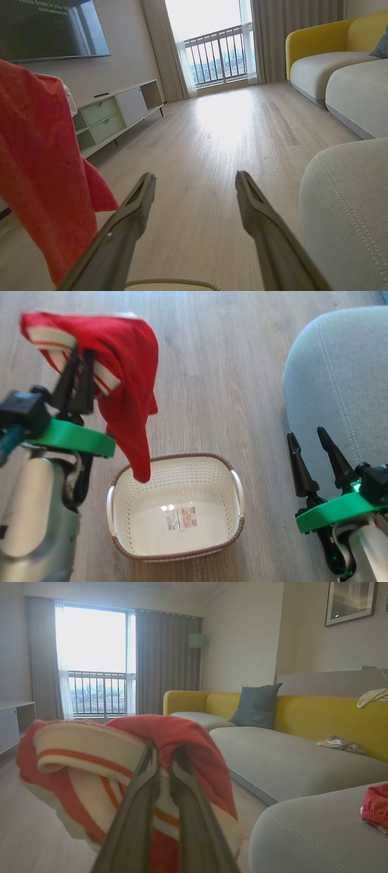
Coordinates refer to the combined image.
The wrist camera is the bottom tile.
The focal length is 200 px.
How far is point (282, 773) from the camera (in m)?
1.03
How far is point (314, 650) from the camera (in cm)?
199.2
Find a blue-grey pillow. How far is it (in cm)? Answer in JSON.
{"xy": [254, 704], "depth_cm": 184.1}
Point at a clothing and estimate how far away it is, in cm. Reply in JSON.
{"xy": [176, 735], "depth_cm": 9.6}
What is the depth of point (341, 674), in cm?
150.0
